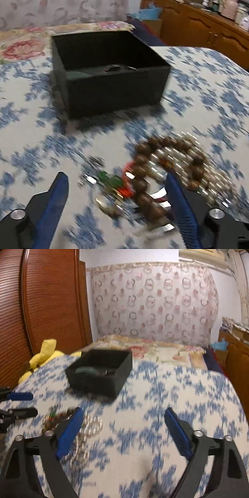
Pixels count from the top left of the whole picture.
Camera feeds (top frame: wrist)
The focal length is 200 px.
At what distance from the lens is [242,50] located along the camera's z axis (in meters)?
1.17

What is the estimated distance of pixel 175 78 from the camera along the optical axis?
32.5 cm

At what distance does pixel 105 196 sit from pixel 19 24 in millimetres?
2121

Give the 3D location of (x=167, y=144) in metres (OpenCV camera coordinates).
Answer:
(0.042, 0.020, 0.193)

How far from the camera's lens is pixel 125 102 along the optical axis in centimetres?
23.8

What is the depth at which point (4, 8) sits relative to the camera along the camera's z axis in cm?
144.1

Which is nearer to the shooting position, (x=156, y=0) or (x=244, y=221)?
(x=244, y=221)

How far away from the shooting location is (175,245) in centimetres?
13.9

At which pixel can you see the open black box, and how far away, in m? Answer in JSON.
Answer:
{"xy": [111, 73], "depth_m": 0.197}

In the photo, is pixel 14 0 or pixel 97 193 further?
pixel 14 0

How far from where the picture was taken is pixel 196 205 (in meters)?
0.08

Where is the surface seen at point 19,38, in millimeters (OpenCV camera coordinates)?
(-671, -558, 1062)

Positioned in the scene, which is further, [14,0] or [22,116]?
[14,0]

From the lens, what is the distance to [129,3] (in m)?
1.99

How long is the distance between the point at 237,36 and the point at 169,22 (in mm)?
781

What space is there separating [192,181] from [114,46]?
24.4 centimetres

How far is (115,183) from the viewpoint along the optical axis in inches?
6.62

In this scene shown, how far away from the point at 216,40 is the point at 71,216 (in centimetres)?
160.9
